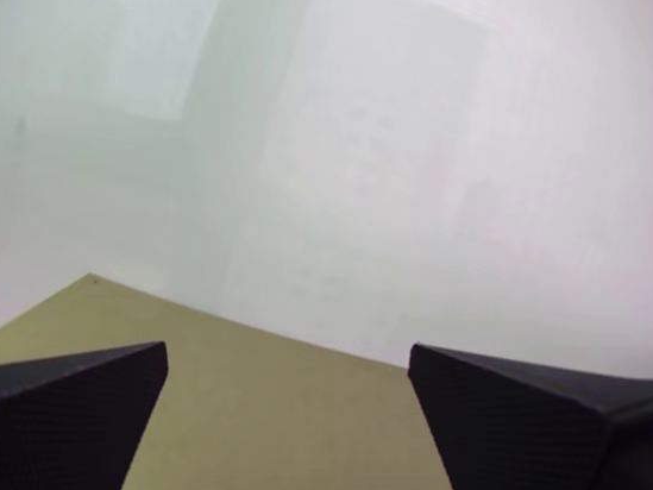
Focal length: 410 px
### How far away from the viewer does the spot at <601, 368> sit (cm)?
The depth is 69.2 cm.

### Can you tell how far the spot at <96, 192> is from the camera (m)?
It's about 0.527 m away.

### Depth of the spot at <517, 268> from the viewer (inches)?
Somewhere near 24.6 in.

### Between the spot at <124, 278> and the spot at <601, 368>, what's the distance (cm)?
About 90.9 cm.

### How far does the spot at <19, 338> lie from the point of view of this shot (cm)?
Estimated at 32.0 cm.

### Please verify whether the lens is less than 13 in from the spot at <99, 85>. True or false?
False

